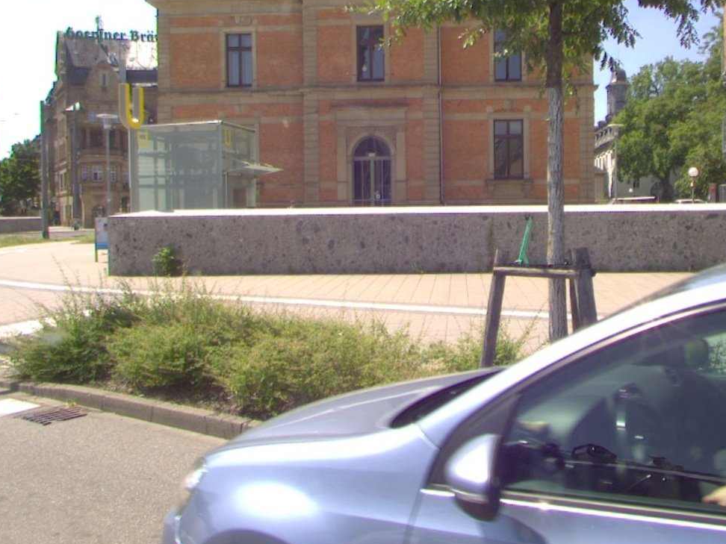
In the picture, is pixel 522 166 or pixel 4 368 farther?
pixel 522 166

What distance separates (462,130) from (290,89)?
8090mm

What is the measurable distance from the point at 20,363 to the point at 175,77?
94.7ft

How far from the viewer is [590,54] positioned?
17.0ft

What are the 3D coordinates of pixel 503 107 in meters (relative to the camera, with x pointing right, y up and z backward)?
(6.34, 7.18, -32.39)

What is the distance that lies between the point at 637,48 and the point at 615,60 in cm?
35

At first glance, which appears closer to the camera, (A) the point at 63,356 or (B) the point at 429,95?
(A) the point at 63,356

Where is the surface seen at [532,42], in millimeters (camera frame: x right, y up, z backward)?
(1149, 1489, -4789)

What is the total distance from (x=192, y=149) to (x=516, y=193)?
14799mm

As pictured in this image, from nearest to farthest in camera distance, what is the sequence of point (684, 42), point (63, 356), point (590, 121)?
point (684, 42) < point (63, 356) < point (590, 121)

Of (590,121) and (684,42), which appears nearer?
(684,42)

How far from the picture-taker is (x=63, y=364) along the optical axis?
23.6 feet

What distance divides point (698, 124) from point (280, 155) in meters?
42.3

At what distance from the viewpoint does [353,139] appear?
32638 millimetres

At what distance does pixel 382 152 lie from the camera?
127 ft

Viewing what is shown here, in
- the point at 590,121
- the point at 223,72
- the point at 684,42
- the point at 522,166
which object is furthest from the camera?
the point at 522,166

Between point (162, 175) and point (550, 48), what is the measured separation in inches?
880

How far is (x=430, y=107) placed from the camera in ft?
105

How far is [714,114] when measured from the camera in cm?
6111

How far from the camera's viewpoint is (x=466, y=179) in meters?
32.9

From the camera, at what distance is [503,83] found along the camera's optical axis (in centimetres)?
3229

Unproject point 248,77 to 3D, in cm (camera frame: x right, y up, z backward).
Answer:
(-604, 1004, -3925)

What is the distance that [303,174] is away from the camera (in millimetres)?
33813
